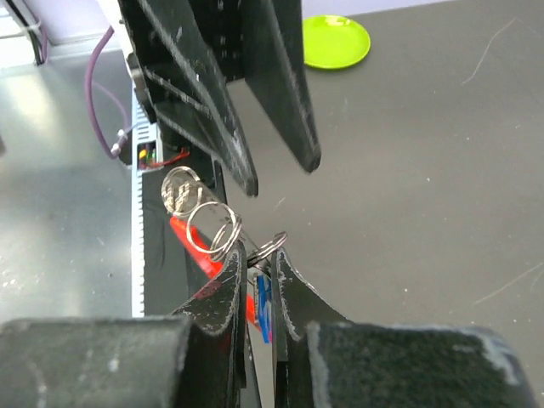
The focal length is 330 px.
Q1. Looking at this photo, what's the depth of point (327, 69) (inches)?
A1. About 23.2 inches from the camera.

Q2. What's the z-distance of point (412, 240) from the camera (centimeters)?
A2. The depth is 42.7 centimeters.

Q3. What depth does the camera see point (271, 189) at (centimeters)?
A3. 47.1 centimeters or so.

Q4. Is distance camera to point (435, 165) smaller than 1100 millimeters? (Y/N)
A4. Y.

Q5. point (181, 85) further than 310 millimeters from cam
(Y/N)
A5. N.

